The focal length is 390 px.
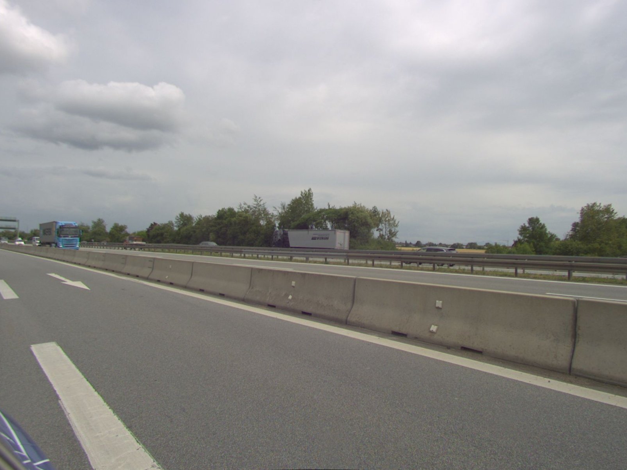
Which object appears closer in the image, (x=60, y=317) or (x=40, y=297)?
(x=60, y=317)

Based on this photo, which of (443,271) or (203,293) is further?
(443,271)

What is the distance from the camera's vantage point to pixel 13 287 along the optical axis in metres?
12.6

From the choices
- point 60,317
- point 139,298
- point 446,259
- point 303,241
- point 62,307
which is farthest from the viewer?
point 303,241

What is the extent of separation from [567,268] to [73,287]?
1762cm

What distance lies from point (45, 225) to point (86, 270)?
158ft

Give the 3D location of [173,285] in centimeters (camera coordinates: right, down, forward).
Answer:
(-455, 159, 1278)

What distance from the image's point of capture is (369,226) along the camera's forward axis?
62526 millimetres

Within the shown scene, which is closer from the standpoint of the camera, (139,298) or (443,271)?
(139,298)

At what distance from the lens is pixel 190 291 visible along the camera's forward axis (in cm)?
1159

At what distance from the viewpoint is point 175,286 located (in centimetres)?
1274

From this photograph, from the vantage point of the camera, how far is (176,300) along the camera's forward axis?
987 centimetres

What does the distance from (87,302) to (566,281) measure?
16.2 m

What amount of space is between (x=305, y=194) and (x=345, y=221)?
14.3 metres

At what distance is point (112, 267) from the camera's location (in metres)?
18.7

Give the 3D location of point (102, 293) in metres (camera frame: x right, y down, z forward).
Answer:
(-5.92, 1.61, 11.09)

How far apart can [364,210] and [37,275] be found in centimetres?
5408

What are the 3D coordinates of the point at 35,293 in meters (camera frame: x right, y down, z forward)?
(-7.80, 1.59, 11.12)

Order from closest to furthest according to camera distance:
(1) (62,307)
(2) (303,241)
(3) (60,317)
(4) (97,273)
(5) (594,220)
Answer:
(3) (60,317) → (1) (62,307) → (4) (97,273) → (2) (303,241) → (5) (594,220)

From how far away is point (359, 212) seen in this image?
6470 centimetres

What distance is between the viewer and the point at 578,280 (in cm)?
1517

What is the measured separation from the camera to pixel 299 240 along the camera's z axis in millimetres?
53667

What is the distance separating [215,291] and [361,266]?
14.3 metres
